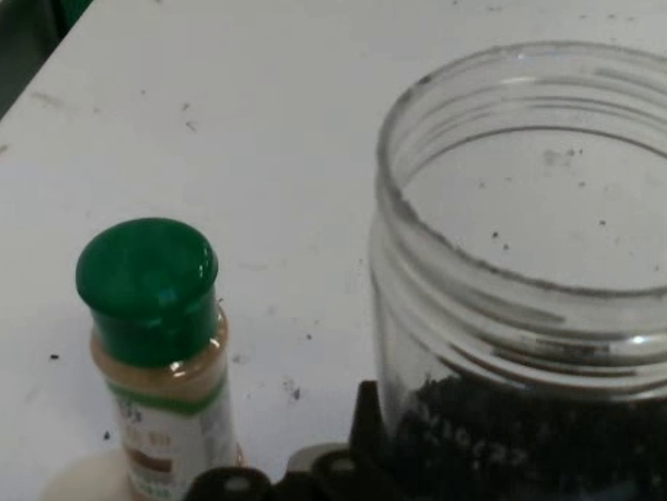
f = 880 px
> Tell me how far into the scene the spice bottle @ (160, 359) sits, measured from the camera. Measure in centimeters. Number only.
23.9
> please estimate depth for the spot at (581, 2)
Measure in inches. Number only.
22.4
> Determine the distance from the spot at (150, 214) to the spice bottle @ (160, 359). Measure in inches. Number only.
7.1
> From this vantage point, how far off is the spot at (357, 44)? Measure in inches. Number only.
20.8
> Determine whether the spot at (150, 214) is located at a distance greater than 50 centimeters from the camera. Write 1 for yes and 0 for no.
0
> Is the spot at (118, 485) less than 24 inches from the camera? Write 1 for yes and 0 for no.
1
